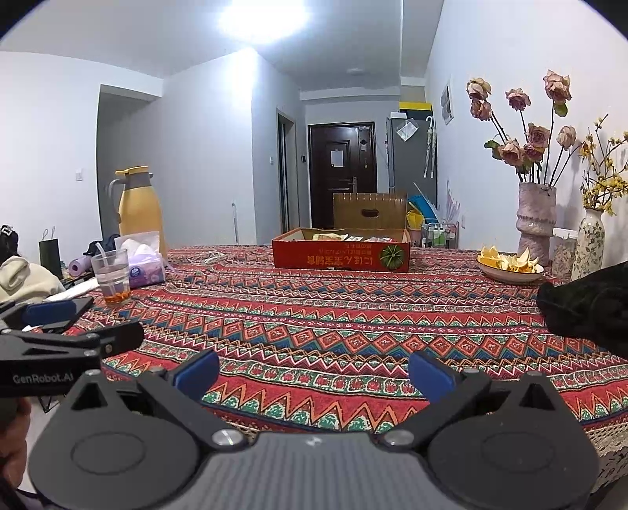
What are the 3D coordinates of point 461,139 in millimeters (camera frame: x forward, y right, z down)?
(1770, 1072, -1055)

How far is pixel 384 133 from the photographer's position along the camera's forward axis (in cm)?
437.4

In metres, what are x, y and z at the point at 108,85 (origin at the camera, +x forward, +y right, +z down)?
(2.006, -2.276, -2.164)

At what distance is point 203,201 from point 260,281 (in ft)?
9.662

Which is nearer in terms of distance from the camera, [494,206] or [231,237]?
[494,206]

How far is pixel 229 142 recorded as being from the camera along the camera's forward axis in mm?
2859

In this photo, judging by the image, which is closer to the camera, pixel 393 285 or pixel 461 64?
pixel 393 285

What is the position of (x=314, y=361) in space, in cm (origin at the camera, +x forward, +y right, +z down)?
(32.1, -0.1, 8.9)

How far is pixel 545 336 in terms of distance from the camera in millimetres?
314

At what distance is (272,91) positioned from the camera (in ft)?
10.465

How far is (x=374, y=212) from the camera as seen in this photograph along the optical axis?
147.3cm

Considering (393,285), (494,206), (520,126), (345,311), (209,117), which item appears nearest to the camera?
(345,311)

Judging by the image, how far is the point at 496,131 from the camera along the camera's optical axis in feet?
3.623

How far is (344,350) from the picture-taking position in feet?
1.118

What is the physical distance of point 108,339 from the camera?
137 mm

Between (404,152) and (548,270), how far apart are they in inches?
107.93

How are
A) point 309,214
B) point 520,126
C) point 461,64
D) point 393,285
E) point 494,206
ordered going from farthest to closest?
point 309,214 → point 461,64 → point 494,206 → point 520,126 → point 393,285

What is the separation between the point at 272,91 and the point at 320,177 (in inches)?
75.25

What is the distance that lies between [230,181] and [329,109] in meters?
2.640

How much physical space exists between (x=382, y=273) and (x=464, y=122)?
172.9cm

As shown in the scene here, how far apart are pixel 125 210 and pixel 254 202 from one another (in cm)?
247.7

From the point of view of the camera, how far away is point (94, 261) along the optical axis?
1.505 ft

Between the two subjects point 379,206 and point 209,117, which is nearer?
point 379,206
